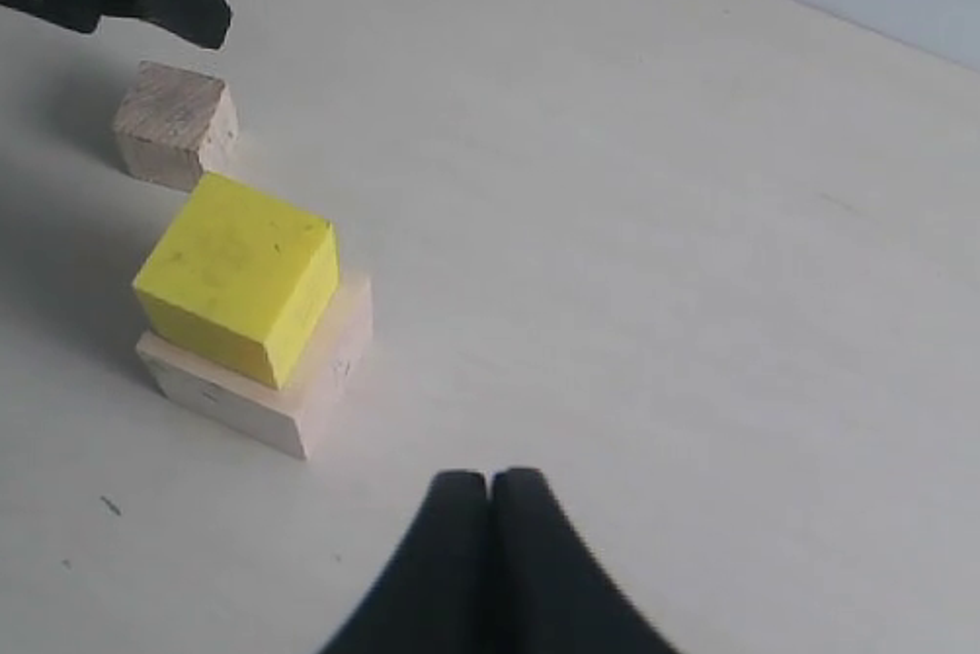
**Question:** Is there more horizontal room between the yellow cube at (239, 278) and the right edge of the photo than between it and the left edge?
**Answer:** Yes.

**Question:** In a y-up frame laid over the photo, is the y component of the offset vector from the pale wooden block at (287, 418) toward the smallest pale cube at (174, 125) positive or negative?
**Answer:** Positive.

**Question:** If you pull the smallest pale cube at (174, 125) toward the centre of the photo, on which side of it are you, left or right?
**Answer:** Right.

**Question:** When handing tools across in bottom-to-top image order, which of the smallest pale cube at (174, 125) or the yellow cube at (239, 278) passes over first?
**Answer:** The yellow cube.

